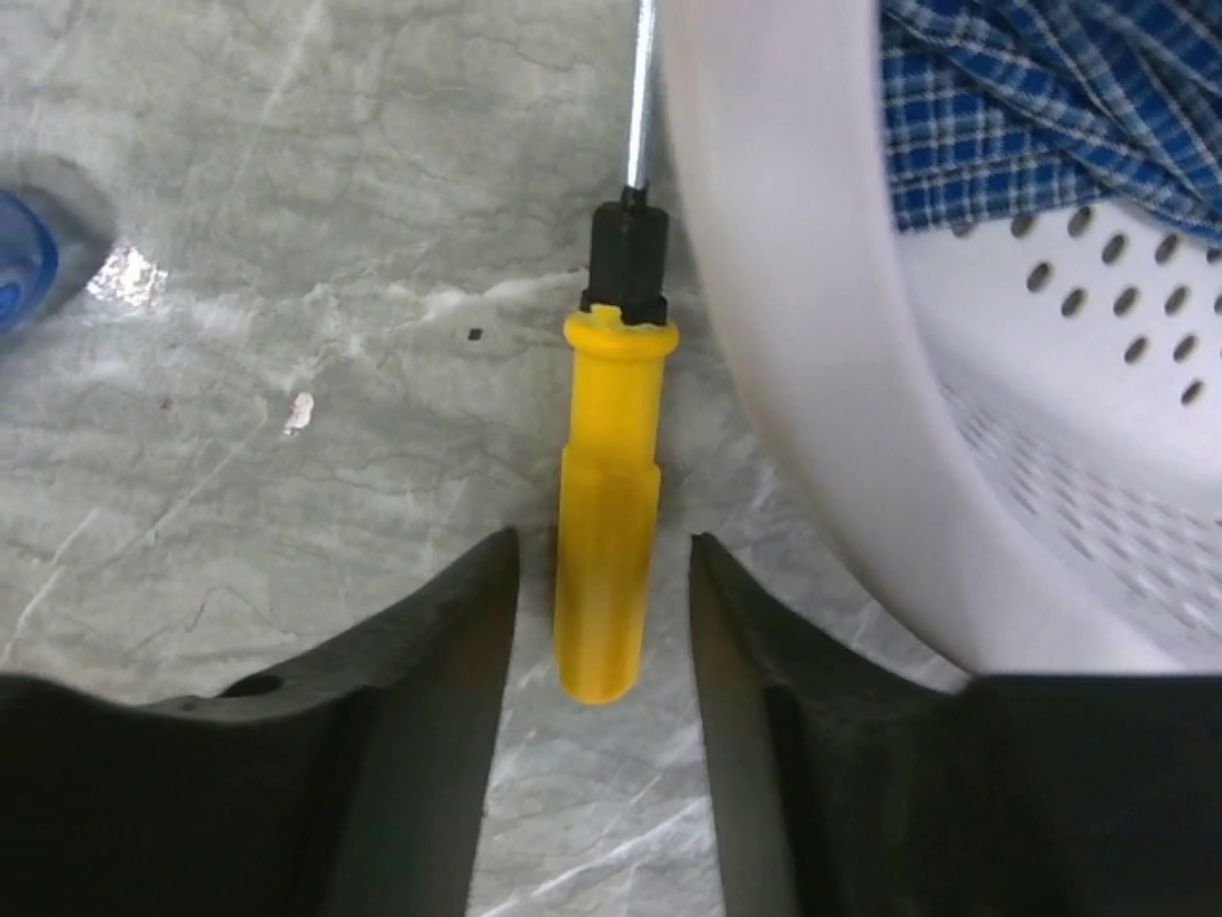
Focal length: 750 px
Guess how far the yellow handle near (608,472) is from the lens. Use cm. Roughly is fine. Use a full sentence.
The camera depth at the yellow handle near (608,472) is 13 cm.
